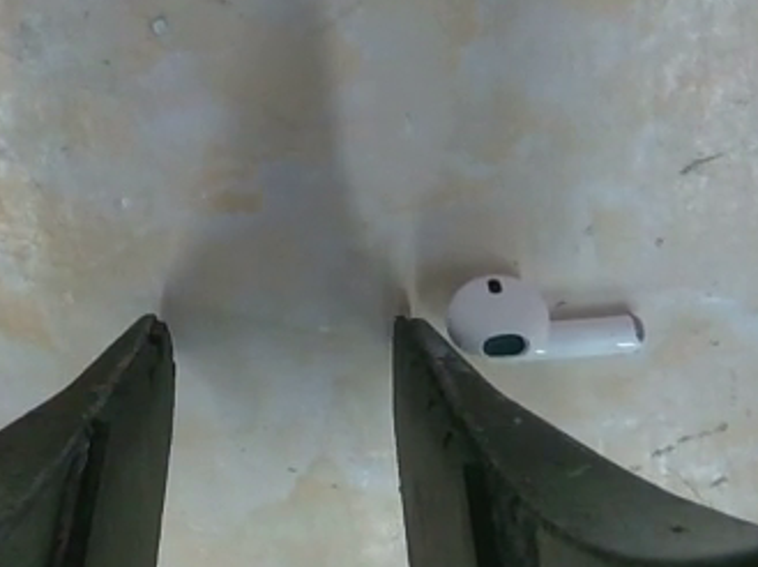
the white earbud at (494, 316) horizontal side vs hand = right
